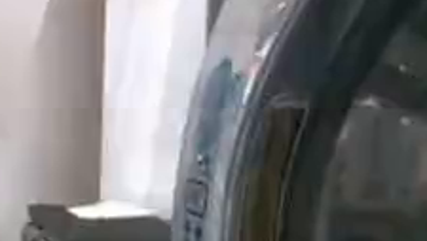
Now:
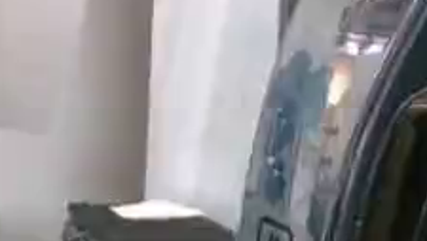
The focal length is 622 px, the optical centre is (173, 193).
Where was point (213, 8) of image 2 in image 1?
[162, 23]
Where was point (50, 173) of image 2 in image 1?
[5, 180]
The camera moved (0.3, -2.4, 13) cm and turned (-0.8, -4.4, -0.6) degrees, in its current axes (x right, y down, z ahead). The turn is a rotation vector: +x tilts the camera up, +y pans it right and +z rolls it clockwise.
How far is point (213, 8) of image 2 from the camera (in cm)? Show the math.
Same point in image 1: (162, 23)
Lens distortion: small
With the camera's turn undone = (162, 23) rotated by (0.8, 4.4, 0.6) degrees = (212, 13)
Parallax in y = 13 - 8 = 5 px, too small to triangulate
Estimated depth ≈ 169.3 cm
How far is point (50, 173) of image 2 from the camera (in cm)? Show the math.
Same point in image 1: (5, 180)
Lens distortion: small
With the camera's turn undone = (5, 180) rotated by (0.8, 4.4, 0.6) degrees = (55, 170)
Parallax in x = 55 - 50 = 5 px, too small to triangulate
Estimated depth ≈ 311.6 cm
